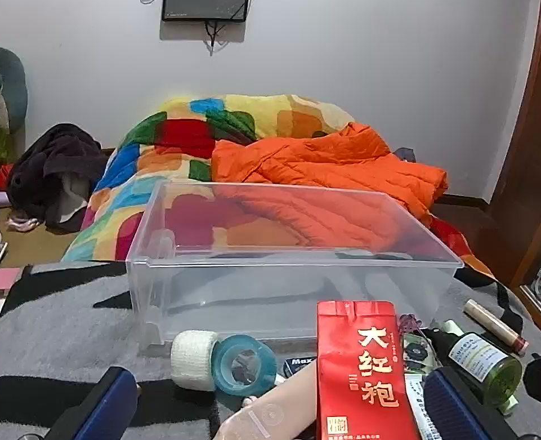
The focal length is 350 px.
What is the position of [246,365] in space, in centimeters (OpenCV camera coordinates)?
(-1.7, 9.7, 21.8)

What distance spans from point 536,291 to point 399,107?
1283mm

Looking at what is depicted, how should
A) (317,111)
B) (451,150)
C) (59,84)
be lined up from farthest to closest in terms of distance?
(451,150)
(59,84)
(317,111)

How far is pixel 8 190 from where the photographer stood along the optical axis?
0.80 m

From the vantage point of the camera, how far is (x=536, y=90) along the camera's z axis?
1.72 m

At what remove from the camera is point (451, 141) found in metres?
2.07

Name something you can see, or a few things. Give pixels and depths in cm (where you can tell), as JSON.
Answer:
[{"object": "gauze roll", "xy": [194, 352], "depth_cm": 19.2}, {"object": "beige tube", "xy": [264, 420], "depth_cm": 16.7}, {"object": "teal tape roll", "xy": [245, 364], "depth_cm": 21.9}, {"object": "green glass bottle", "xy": [484, 358]}, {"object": "clear plastic bin", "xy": [428, 258]}, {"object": "red tea pouch", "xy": [366, 403], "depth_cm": 16.7}]

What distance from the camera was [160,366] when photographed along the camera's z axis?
220 millimetres

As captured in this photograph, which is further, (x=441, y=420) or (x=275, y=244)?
(x=275, y=244)

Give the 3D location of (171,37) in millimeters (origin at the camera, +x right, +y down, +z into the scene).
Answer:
(-489, -930, 1519)

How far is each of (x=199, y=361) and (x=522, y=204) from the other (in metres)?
2.46

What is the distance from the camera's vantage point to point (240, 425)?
0.529 feet

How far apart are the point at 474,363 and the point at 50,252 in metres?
0.91

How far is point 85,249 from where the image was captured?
1.668 feet

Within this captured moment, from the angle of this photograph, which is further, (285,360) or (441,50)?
(441,50)

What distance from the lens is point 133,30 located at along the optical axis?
1.45m

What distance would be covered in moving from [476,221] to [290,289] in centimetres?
243.5

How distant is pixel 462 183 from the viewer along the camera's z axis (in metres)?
2.26
